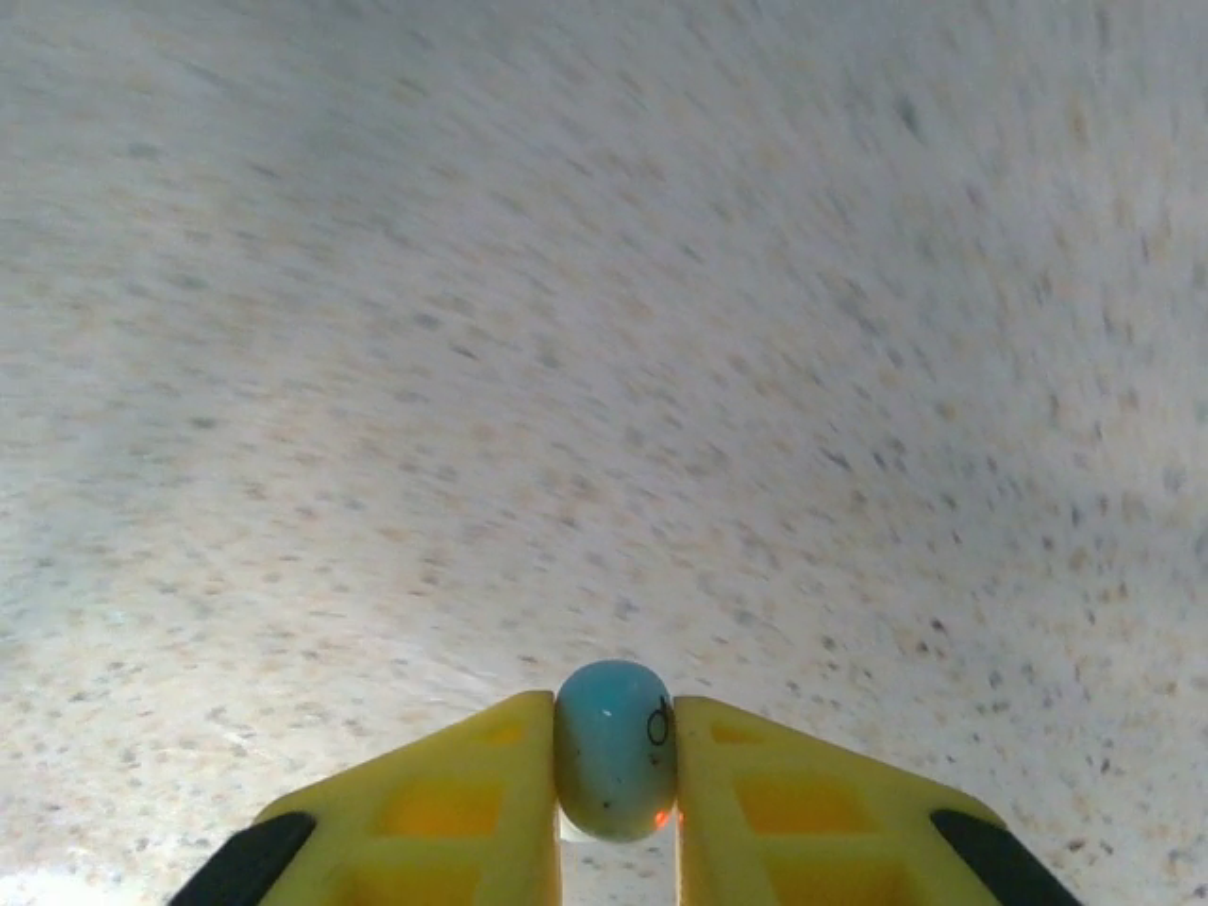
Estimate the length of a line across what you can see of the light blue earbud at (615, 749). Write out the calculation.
Physical span: about 2.0 cm
Endpoints: (612, 661), (619, 842)
Span in pixels = sqrt((619 - 612)^2 + (842 - 661)^2) = 181 px
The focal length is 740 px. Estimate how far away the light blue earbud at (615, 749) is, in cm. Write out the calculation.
Depth = focal length * physical span / span in pixels = 740 * 2.0 / 181 = 8.2 cm
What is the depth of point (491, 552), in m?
0.171
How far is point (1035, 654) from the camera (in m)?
0.140
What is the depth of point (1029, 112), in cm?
13.6
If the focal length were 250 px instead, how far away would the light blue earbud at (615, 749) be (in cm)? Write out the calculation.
Depth = focal length * physical span / span in pixels = 250 * 2.0 / 181 = 2.8 cm
